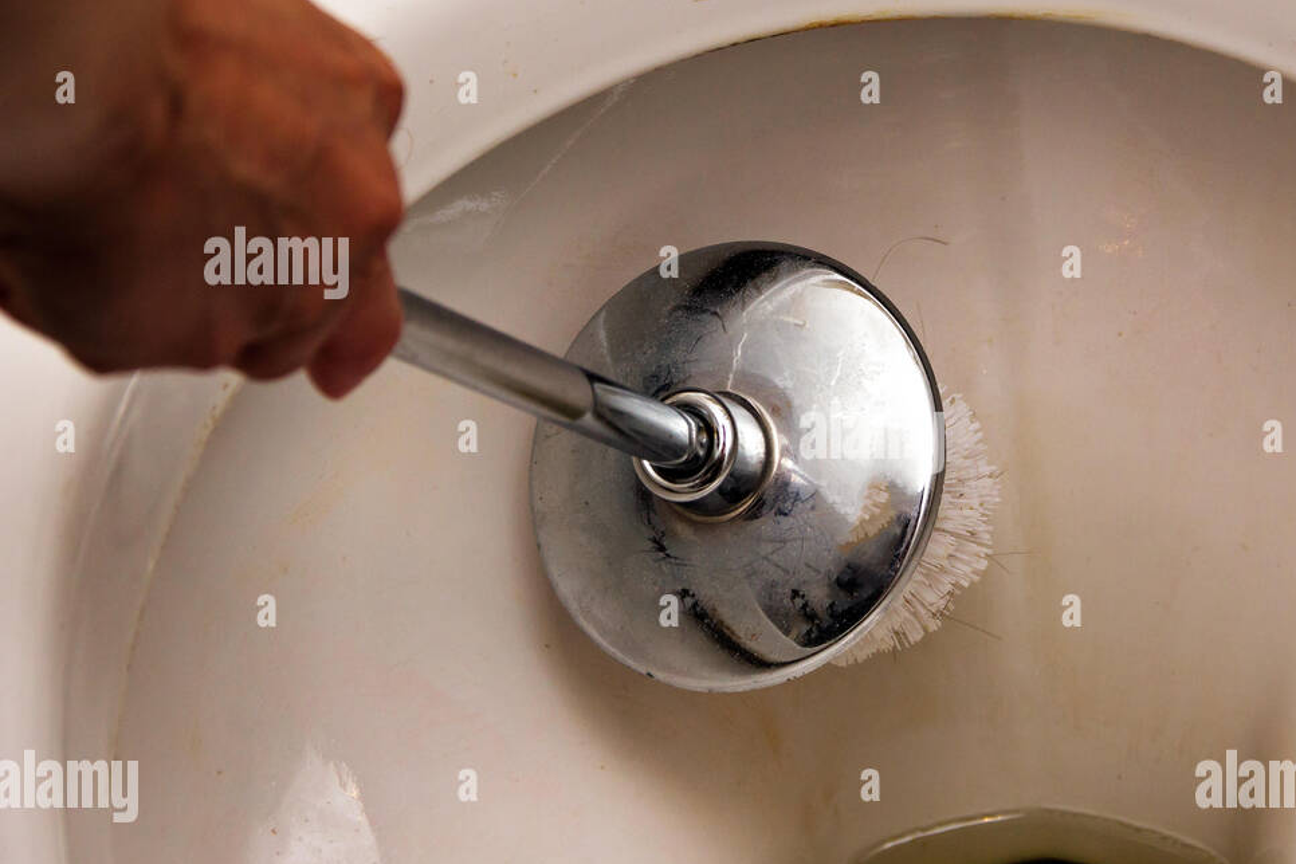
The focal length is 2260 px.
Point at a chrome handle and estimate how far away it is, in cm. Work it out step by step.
Location: (548, 387)
Endpoints: (405, 324), (709, 456)
Size in pixels = √((709 − 405)² + (456 − 324)²) = 331 px
True size ≈ 6.4 cm
Depth = focal length × true size ÷ size in pixels = 2260 × 6.4 ÷ 331 = 43.7 cm
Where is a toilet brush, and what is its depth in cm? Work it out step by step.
Location: (739, 467)
Endpoints: (405, 330), (986, 566)
Size in pixels = √((986 − 405)² + (566 − 330)²) = 627 px
True size ≈ 15.2 cm
Depth = focal length × true size ÷ size in pixels = 2260 × 15.2 ÷ 627 = 54.8 cm
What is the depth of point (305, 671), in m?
0.496
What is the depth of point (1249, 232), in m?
0.544
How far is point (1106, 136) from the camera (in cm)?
55.5
